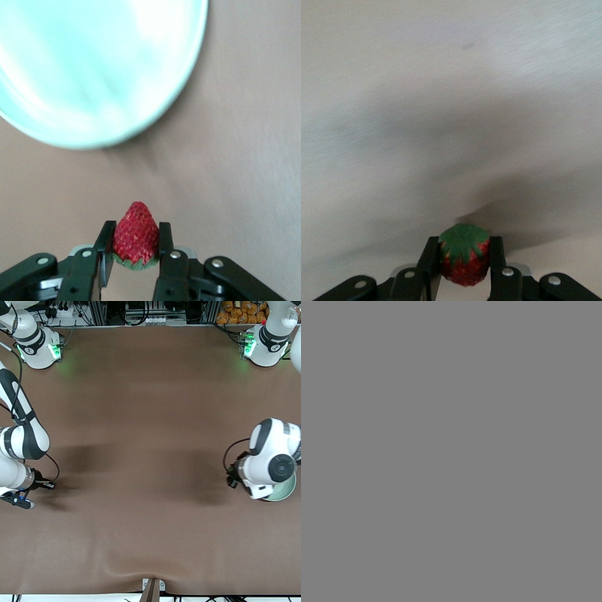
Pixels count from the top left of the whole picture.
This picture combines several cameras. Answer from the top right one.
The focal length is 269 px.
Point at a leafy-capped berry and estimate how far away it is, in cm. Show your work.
Position in the image: (464, 254)
Edges: (463, 285), (464, 223)
Apparent size = sqrt((464 - 463)^2 + (285 - 223)^2) = 62 px
Real size: about 3.2 cm
Depth = focal length * real size / apparent size = 269 * 3.2 / 62 = 13.9 cm
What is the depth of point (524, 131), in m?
0.15
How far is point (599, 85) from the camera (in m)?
0.14
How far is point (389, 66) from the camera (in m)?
0.15
